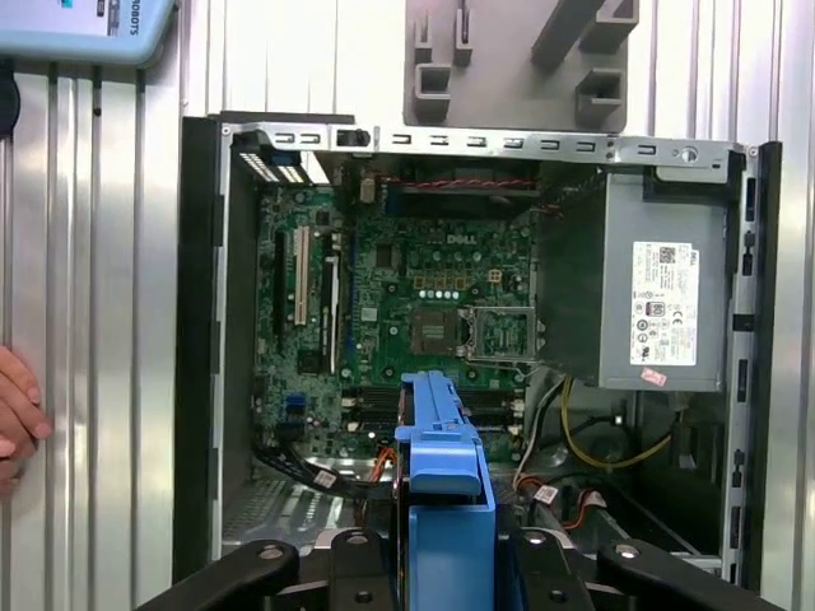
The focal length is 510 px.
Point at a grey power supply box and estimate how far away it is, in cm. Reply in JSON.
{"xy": [632, 273], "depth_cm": 31.6}
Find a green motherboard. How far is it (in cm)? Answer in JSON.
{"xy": [375, 295], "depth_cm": 45.4}
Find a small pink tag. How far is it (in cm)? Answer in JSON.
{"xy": [652, 376], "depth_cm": 31.7}
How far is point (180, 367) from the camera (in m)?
0.29
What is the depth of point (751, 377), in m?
0.31
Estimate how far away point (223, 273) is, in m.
0.30
